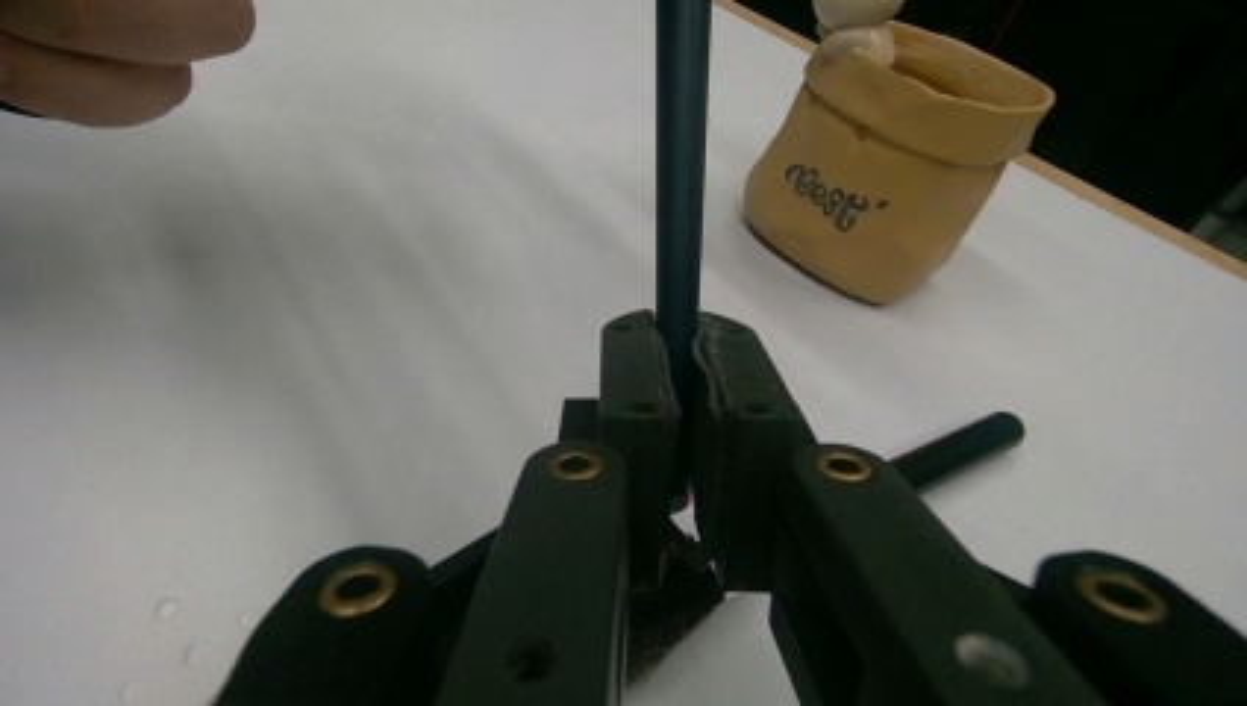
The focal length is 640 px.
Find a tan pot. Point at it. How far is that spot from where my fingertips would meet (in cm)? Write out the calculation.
Where the fingertips would meet: pixel (673, 389), depth: about 11.2 cm
Tan pot: pixel (877, 172), depth: about 20.7 cm
Ahead = object depth - fingertip depth = 20.7 - 11.2 = 9.5 cm
Right of the fingertips: about 7.4 cm
Down from the fingertips: about -6.5 cm
Total distance = sqrt(ahead^2 + right^2 + down^2) = sqrt(9.5^2 + 7.4^2 + (-6.5)^2) = 13.7 cm
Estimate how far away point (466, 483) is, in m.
0.152
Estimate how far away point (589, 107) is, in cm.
31.8
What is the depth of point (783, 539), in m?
0.074
